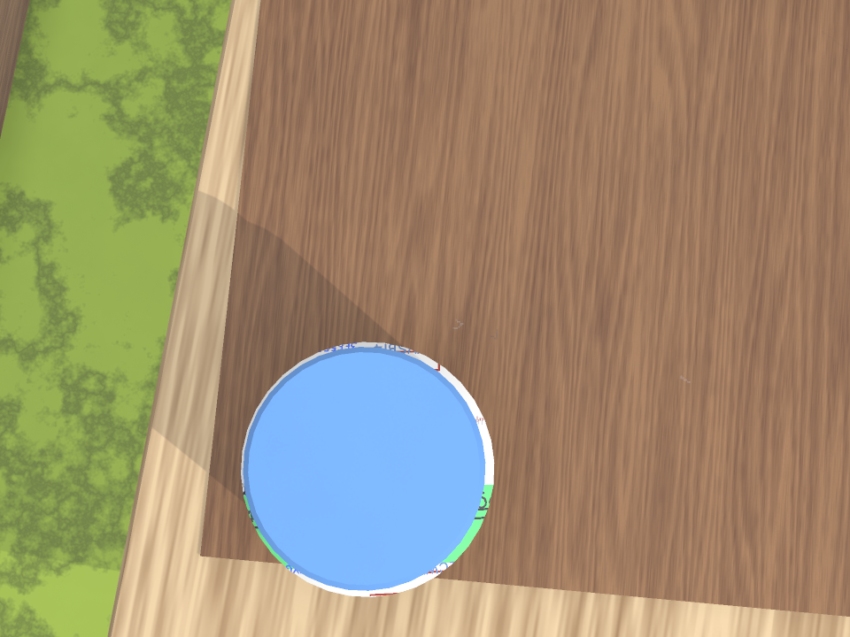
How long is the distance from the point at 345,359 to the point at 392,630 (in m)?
0.140

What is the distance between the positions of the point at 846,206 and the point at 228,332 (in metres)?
0.258

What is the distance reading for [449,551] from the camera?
44.2 centimetres

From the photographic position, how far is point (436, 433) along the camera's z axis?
0.446m

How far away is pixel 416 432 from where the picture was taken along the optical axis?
44.6 centimetres

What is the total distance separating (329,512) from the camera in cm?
44.3

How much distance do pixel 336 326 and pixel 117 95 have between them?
0.728m

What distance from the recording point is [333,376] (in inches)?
17.66

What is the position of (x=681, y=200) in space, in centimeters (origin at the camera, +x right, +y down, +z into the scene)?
(10.6, -4.9, 55.1)

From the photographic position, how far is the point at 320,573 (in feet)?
1.446

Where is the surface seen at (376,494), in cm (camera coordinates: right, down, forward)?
(-1.6, 5.8, 44.4)

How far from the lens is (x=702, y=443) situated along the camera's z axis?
53.9 centimetres

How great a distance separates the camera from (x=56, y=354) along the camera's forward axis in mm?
1176

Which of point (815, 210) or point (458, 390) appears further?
point (815, 210)

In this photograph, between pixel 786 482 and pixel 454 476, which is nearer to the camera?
pixel 454 476

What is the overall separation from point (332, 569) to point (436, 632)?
0.355 ft

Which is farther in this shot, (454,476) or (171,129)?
(171,129)
